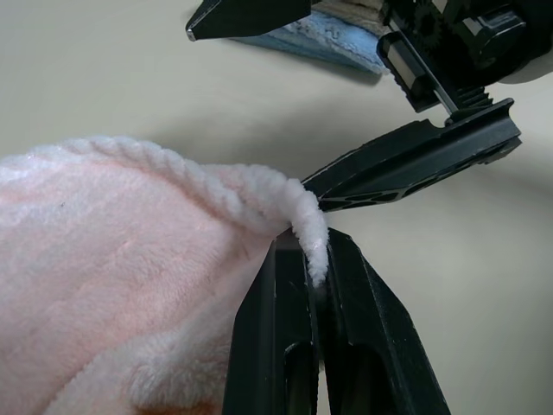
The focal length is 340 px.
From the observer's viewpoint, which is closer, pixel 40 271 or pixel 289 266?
pixel 289 266

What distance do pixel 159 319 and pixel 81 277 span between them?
0.030 metres

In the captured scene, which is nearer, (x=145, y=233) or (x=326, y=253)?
(x=326, y=253)

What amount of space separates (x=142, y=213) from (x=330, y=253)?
0.069 m

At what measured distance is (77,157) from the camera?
12.1 cm

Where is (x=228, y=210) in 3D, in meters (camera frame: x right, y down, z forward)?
(-0.015, 0.001, 0.106)

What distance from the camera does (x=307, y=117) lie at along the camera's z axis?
24.3 cm

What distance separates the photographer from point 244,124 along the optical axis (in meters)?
0.230

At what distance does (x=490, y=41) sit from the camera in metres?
0.096

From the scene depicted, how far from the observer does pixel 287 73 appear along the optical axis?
27.8 cm

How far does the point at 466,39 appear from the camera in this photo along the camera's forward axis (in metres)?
0.104

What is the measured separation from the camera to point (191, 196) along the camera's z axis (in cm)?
11.5

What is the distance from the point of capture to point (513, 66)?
4.16 inches

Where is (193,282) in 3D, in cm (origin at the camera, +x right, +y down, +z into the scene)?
(-2.5, 2.2, 10.1)

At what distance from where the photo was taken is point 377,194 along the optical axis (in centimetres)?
10.3

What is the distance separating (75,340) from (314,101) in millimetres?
219

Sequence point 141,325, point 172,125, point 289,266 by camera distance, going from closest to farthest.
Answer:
1. point 289,266
2. point 141,325
3. point 172,125

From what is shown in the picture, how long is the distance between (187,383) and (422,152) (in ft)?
0.289

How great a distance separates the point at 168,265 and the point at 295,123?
161 millimetres

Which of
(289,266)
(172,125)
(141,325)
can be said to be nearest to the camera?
(289,266)

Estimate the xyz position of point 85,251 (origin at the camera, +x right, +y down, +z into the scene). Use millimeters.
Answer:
(-60, 13, 106)

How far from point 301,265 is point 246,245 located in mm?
37

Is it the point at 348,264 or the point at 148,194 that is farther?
the point at 148,194
